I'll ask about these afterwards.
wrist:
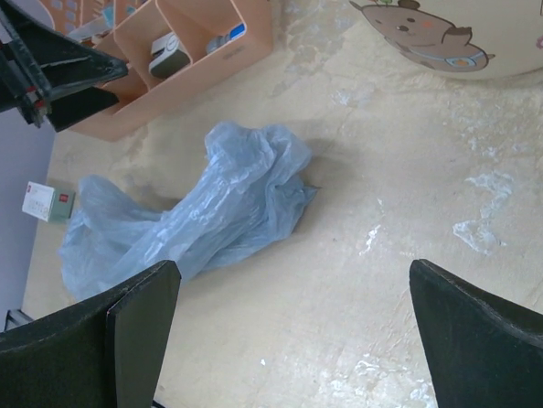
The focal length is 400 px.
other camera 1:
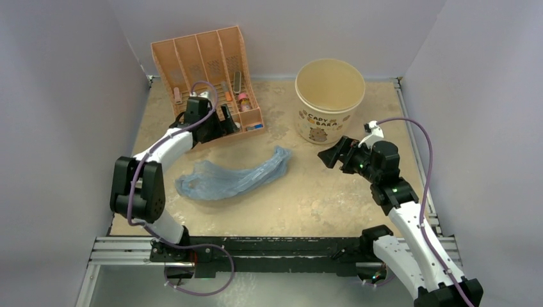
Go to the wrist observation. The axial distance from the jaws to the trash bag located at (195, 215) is 13.1 cm.
